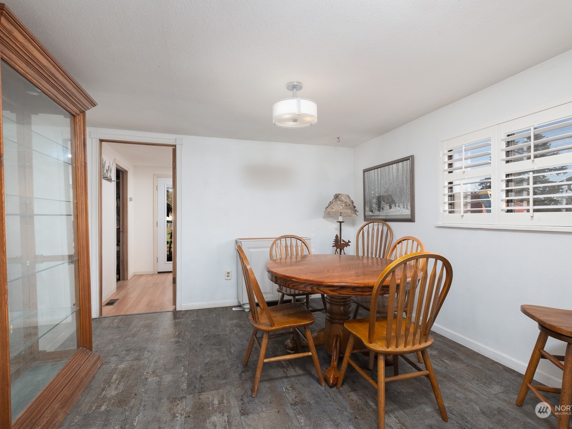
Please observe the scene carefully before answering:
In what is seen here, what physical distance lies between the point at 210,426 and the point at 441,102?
9.99ft

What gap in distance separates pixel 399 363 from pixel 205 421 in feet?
4.90

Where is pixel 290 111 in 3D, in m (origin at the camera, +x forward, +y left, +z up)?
(1.90, -0.03, 0.67)

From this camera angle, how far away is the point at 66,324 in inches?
79.4

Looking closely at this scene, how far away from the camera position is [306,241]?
346 centimetres

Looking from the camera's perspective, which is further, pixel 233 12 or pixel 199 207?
pixel 199 207

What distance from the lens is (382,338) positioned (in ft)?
5.36

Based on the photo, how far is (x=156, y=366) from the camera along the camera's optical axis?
2.25 meters

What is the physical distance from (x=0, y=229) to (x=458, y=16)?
96.3 inches

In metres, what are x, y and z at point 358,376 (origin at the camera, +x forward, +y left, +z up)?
(2.06, -0.52, -1.16)

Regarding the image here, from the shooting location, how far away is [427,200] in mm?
2947

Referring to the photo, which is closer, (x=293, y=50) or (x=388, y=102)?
(x=293, y=50)

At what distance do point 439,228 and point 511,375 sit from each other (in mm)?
1284

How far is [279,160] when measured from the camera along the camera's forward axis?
4081 millimetres

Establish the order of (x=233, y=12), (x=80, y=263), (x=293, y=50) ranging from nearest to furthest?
(x=233, y=12)
(x=293, y=50)
(x=80, y=263)

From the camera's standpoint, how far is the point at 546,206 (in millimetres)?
1911

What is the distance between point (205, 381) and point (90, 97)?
7.40ft

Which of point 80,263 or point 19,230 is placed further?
point 80,263

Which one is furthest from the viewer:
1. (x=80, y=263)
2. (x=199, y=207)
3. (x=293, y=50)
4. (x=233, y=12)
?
(x=199, y=207)

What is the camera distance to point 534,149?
2.01 metres

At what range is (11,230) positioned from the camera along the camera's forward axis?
1492 millimetres

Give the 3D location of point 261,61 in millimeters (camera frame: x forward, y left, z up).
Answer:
(1942, 162, 1022)

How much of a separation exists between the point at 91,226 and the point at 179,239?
0.97m
